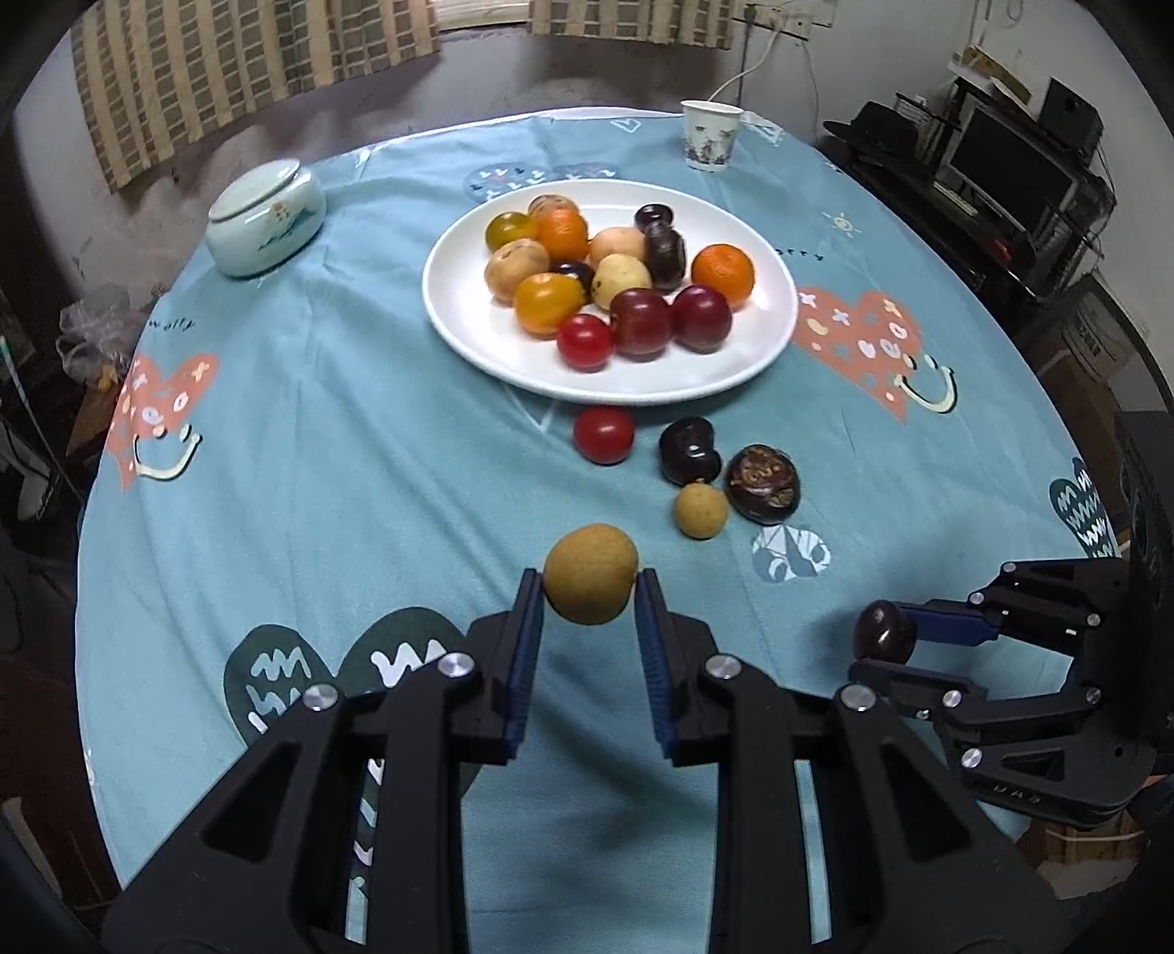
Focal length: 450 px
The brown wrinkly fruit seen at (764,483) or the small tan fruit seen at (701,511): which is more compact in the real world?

the small tan fruit

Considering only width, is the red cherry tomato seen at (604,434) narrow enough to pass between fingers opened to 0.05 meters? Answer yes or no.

yes

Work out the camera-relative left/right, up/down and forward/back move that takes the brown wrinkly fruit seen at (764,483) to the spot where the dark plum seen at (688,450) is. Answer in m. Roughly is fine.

left by 0.04 meters / up by 0.02 meters / forward by 0.01 meters

